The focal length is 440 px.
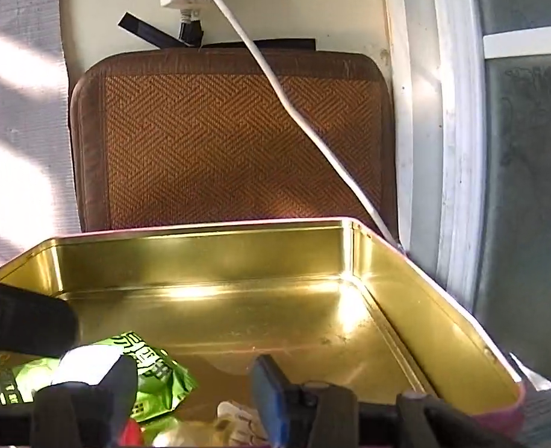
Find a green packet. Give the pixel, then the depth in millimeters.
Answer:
(156, 372), 242 millimeters

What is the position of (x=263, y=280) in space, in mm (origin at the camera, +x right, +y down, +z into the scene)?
(-11, 54, 438)

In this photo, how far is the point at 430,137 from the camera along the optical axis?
20.41 inches

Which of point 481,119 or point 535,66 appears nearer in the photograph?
point 535,66

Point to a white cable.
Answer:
(310, 131)

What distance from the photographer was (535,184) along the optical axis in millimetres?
359

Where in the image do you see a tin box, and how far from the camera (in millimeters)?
(203, 228), 418 millimeters

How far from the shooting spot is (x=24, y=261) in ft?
1.134

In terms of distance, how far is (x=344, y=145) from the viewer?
0.509m

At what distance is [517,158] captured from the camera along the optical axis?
1.239 ft

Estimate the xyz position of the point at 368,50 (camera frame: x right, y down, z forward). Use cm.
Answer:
(12.2, -21.4, 52.7)

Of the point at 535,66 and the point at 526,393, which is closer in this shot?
the point at 526,393

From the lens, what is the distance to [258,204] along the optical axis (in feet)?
1.677

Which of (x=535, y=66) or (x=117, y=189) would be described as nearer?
(x=535, y=66)

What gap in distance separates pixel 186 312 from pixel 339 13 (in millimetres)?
390

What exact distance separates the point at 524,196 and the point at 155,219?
0.379 meters

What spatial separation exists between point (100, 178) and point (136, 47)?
150mm

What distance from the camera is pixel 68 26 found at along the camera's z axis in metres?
0.422

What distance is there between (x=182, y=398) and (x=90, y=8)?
410mm

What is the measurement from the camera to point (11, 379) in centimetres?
22.4

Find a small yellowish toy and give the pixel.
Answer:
(188, 436)
